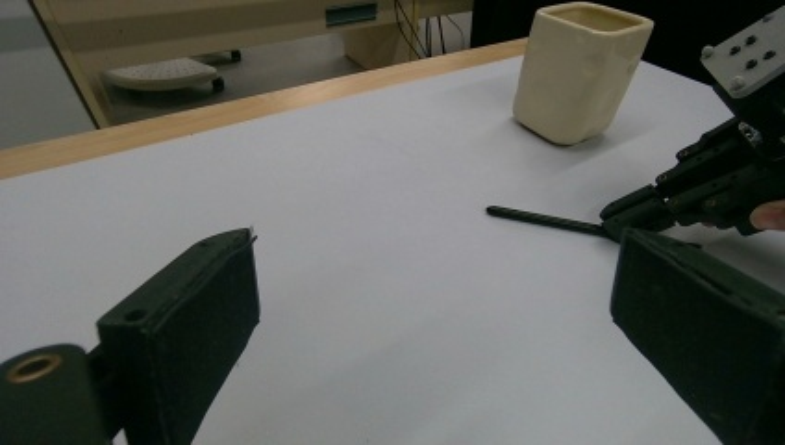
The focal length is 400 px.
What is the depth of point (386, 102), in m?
0.45
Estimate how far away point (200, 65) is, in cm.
171.1
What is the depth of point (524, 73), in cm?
38.3
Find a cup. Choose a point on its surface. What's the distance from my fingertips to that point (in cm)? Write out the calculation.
Where the fingertips would meet: at (427, 249), depth ≈ 11.4 cm
Cup: at (587, 36), depth ≈ 32.0 cm
Forward = object depth − fingertip depth = 32.0 − 11.4 = 20.6 cm
Right of the fingertips ≈ 14.7 cm
Down from the fingertips ≈ -15.7 cm
Straight-line distance = √(forward² + right² + down²) = √(20.6² + 14.7² + (-15.7)²) = 29.8 cm
